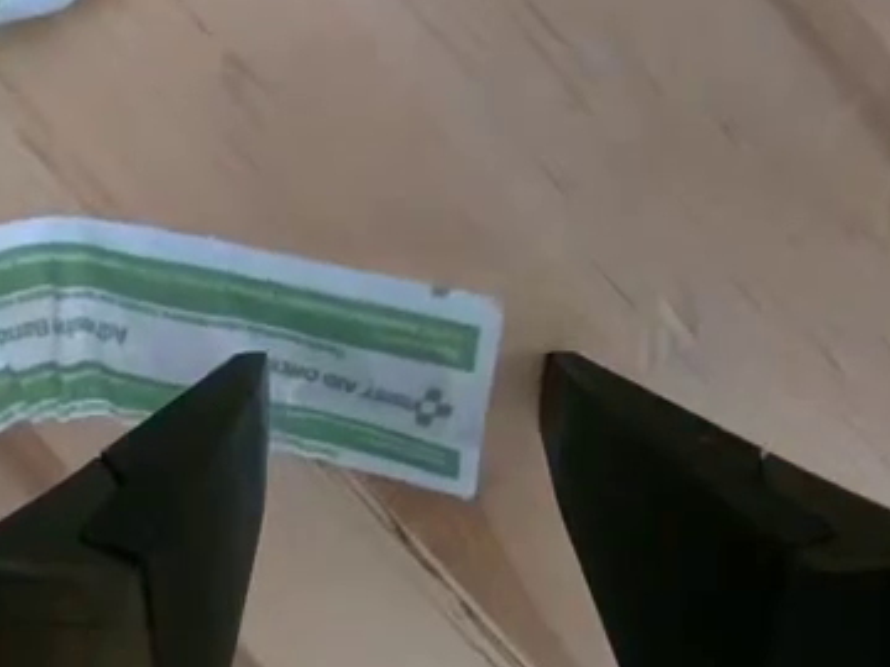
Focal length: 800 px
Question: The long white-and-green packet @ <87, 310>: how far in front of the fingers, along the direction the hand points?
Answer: 1.9 centimetres.

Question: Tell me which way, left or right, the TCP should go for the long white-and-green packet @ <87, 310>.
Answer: Left.

